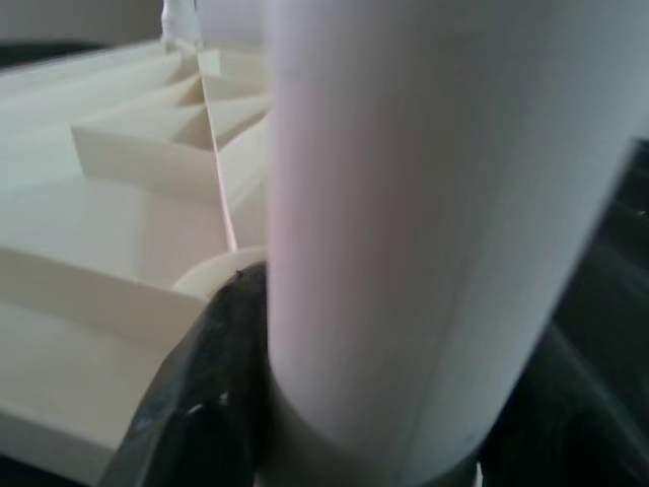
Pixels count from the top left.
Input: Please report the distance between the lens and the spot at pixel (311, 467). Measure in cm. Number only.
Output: 6.0
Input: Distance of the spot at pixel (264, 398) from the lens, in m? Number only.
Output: 0.062
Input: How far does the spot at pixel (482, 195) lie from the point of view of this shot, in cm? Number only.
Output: 4.8
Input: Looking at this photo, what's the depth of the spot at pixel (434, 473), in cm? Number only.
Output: 5.9
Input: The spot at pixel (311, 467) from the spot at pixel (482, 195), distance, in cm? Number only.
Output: 4.5
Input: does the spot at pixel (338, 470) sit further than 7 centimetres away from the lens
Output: No.
